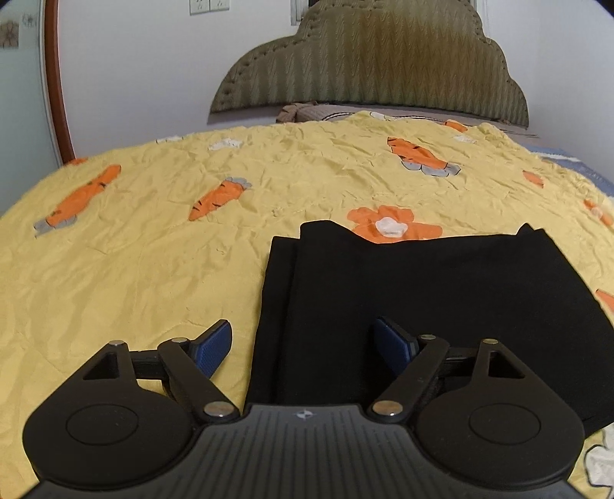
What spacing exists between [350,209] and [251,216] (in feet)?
0.339

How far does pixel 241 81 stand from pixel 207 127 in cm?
25.4

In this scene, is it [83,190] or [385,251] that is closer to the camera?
[385,251]

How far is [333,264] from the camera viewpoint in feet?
0.551

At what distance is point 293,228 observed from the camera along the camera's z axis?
27.1 cm

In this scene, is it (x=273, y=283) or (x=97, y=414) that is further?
(x=273, y=283)

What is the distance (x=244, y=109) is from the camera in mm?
1127

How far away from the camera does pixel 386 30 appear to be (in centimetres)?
99.7

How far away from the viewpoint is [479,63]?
1155mm

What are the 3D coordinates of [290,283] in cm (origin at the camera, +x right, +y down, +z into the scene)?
(-0.9, 1.7, 17.7)

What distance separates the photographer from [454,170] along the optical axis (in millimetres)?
392

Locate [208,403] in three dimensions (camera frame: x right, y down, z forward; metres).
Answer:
(-0.024, 0.036, 0.061)

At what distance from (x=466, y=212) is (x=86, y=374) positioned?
1.189ft

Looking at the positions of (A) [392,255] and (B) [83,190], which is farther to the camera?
(B) [83,190]

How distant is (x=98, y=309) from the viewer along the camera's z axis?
18.0 centimetres

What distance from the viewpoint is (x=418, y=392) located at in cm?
6.5

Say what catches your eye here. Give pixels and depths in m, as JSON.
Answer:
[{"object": "white wall", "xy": [146, 69], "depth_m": 0.902}, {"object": "padded olive headboard", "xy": [376, 61], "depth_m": 1.089}, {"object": "yellow carrot-print bedspread", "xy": [154, 246], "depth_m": 0.247}, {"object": "black pants", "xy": [441, 307], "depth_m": 0.157}]

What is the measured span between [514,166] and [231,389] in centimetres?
63.5
